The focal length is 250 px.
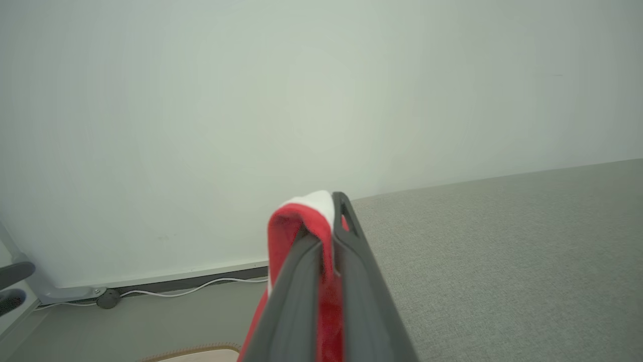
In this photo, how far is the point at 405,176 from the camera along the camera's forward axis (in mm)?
700

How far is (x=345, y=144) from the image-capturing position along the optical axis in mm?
646

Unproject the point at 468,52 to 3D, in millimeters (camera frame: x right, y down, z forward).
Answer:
(349, -307, 580)

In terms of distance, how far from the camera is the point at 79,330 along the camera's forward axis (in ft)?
2.065

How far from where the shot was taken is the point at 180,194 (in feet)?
2.113

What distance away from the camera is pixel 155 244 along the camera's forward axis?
69.1 cm

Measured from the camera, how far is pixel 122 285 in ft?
2.347

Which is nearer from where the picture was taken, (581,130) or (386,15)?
(386,15)

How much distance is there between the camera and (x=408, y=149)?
0.668 metres

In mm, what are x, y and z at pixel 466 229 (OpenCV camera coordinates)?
(218, 73, 372)

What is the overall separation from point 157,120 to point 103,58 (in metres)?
0.159

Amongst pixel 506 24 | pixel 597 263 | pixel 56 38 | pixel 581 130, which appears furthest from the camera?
pixel 581 130

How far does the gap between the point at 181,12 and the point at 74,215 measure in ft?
1.912

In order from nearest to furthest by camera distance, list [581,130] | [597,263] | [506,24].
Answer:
[597,263], [506,24], [581,130]

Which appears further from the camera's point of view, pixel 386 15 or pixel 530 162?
pixel 530 162

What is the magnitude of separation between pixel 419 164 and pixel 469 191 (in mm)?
215

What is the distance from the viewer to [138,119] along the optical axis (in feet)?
1.840

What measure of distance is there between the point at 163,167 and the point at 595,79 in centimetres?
116.1

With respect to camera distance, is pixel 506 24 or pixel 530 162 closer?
pixel 506 24

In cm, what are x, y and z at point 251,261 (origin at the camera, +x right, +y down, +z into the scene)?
(-21.3, 24.5, 75.2)

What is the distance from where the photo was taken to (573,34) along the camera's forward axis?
1.907 feet

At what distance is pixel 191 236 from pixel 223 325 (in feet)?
0.826

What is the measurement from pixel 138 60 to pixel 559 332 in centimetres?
76.6
